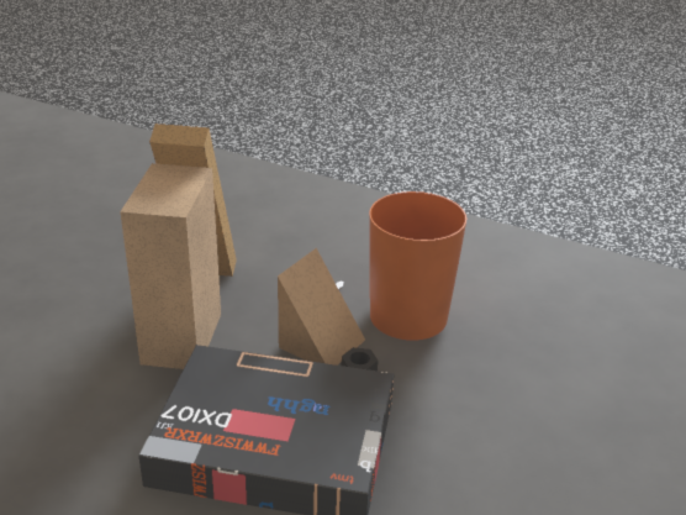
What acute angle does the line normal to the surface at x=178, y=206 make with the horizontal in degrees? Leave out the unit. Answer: 90
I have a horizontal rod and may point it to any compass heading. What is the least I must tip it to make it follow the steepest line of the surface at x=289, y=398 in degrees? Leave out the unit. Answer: 0
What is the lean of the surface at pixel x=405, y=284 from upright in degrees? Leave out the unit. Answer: 3
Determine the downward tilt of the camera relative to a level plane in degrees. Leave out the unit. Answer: 33
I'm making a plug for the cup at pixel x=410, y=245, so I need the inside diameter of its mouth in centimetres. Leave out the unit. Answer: 7.7
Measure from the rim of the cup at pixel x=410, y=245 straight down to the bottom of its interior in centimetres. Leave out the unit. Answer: 9.8
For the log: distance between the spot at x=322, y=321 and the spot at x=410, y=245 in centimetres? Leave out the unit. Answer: 9.6
